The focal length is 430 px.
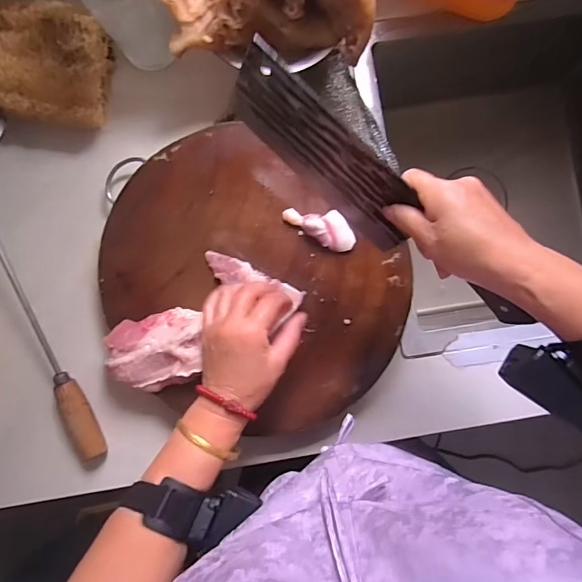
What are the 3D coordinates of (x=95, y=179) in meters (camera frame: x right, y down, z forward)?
(-0.249, -0.143, 0.546)

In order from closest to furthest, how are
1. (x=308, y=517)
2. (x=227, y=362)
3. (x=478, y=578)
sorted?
(x=478, y=578), (x=308, y=517), (x=227, y=362)

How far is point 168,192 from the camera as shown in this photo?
47.0 centimetres

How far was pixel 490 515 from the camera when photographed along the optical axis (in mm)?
221

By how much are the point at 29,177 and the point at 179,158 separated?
0.186 metres

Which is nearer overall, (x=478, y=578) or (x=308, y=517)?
(x=478, y=578)

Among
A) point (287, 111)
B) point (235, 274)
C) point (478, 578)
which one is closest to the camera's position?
point (478, 578)

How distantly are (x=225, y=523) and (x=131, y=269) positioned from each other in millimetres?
270

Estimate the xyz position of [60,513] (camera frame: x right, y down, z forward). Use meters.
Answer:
(-0.379, 0.366, 0.727)

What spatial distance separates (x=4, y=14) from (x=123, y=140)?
0.171 m

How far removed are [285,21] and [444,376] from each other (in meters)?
0.471

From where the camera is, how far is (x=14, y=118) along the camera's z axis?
48.6 cm

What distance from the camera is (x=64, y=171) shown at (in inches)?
20.75

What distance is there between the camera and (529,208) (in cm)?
79.2

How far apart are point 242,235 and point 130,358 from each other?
6.77 inches

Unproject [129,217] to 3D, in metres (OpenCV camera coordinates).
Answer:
(-0.178, -0.081, 0.471)

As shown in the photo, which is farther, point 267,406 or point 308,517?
point 267,406

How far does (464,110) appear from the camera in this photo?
0.779 metres

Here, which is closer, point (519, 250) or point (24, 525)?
point (519, 250)

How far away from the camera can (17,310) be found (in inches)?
18.75

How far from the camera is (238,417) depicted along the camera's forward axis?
1.216ft

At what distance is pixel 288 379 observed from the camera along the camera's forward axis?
46.2 cm

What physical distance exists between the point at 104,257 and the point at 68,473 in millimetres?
245
